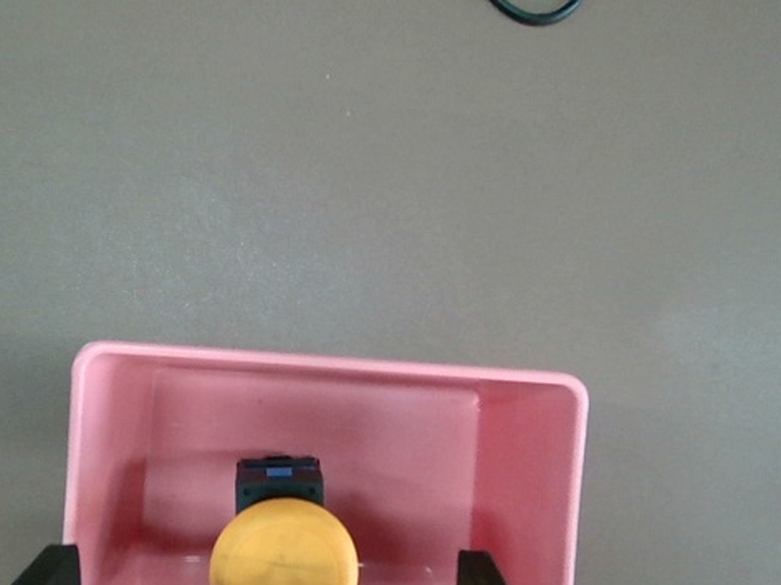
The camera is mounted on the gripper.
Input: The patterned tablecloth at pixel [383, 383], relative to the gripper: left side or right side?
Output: Not found
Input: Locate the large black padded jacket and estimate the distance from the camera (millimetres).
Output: No large black padded jacket in view
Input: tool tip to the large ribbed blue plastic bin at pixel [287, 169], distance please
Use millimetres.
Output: Not in frame
